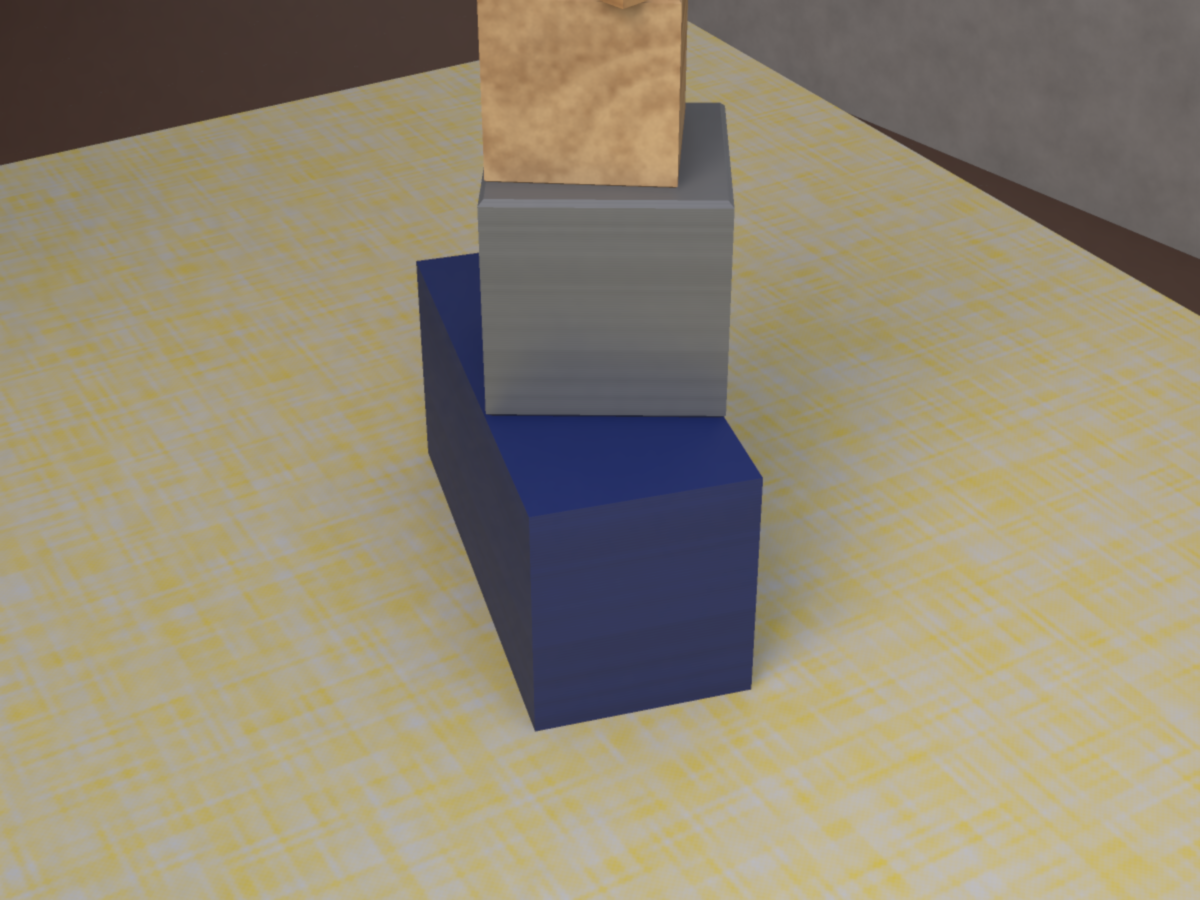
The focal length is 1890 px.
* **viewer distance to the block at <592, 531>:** 35.7 centimeters
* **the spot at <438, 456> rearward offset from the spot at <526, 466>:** 8.4 centimeters
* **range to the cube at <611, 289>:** 36.2 centimeters
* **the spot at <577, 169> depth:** 35.6 centimeters
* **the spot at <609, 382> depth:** 37.4 centimeters
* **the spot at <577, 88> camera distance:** 34.7 centimeters
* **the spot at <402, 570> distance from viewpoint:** 42.5 centimeters
